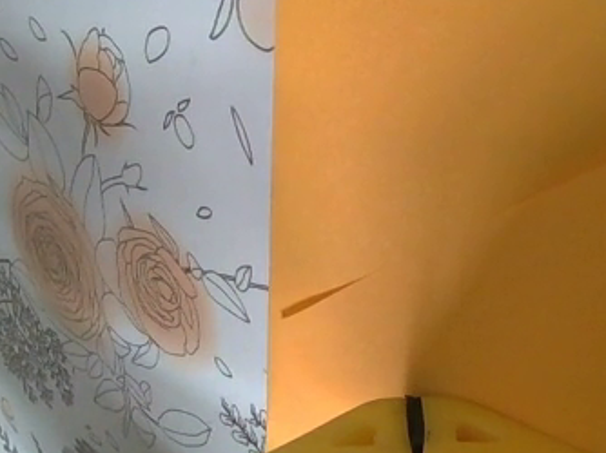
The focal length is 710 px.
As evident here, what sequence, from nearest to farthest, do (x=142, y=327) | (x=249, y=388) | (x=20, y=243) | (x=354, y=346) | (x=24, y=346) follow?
(x=354, y=346) → (x=249, y=388) → (x=142, y=327) → (x=20, y=243) → (x=24, y=346)

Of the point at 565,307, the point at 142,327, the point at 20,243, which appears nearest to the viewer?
the point at 565,307

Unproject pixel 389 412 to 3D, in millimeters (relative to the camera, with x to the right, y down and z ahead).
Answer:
(10, 22, 86)

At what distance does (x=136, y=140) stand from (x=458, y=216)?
0.07 metres

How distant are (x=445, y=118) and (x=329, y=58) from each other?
0.02m

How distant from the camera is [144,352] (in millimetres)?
153

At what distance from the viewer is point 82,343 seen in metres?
0.17

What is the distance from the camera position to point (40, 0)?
0.13m

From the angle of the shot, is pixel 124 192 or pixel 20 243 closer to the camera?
pixel 124 192

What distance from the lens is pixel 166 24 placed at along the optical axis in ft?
0.35

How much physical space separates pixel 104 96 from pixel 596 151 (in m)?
0.09

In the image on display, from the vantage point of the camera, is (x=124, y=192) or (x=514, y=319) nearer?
(x=514, y=319)

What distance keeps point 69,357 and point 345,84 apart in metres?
0.13

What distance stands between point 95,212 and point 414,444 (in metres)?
0.09

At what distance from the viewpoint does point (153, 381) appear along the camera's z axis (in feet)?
0.51

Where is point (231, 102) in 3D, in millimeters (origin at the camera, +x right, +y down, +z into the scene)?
(-10, -18, 103)

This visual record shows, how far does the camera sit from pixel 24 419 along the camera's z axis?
230 millimetres

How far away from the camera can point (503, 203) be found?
74 millimetres

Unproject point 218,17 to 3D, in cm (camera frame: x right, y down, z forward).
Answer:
(-1.2, -2.9, 9.8)

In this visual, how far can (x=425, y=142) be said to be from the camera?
7.9 cm

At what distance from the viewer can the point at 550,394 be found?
7.8 centimetres

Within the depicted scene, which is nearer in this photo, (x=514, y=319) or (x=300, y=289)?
(x=514, y=319)

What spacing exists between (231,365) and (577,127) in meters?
0.08
